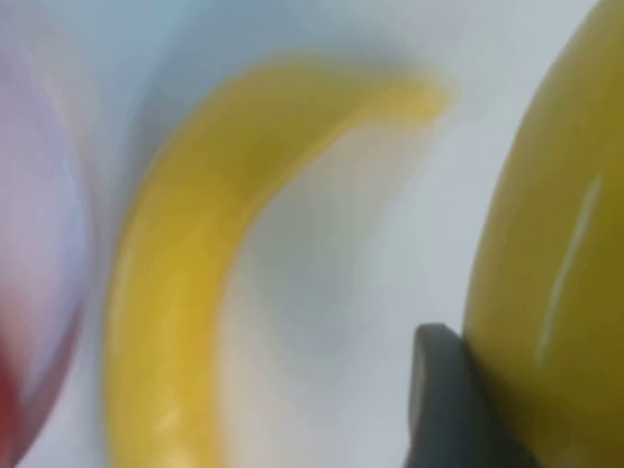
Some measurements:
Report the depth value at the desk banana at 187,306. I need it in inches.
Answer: 7.8 inches.
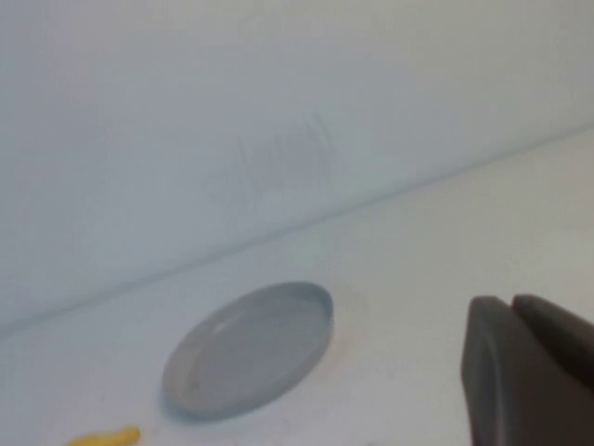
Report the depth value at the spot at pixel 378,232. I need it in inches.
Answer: 23.8 inches.
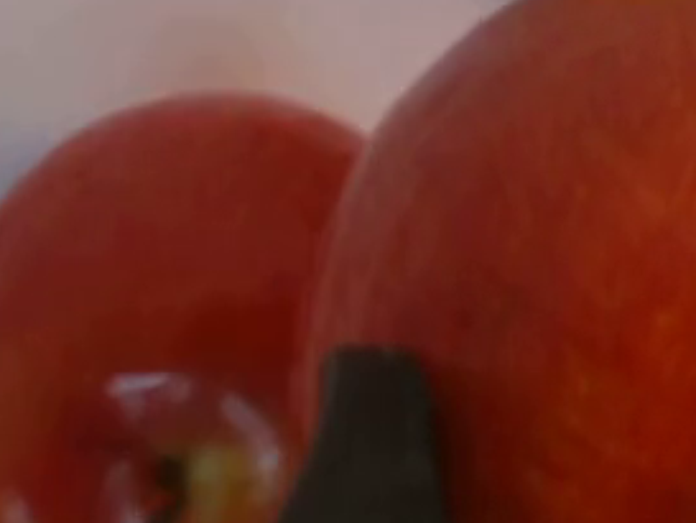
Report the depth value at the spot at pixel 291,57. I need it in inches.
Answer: 10.1 inches.
